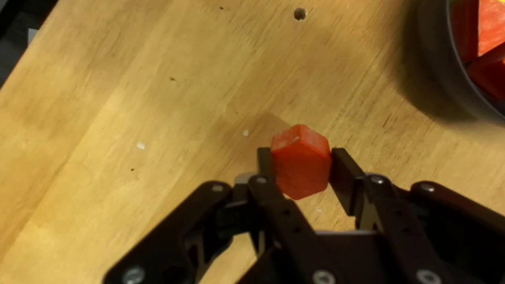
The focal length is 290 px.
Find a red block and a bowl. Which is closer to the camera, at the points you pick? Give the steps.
Red block: pixel (301, 174), depth ≈ 16.9 cm
Bowl: pixel (439, 67), depth ≈ 19.5 cm
Compare the depths: 16.9 < 19.5
Answer: red block
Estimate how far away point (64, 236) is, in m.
0.23
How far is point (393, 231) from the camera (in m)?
0.09
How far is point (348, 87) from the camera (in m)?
0.24
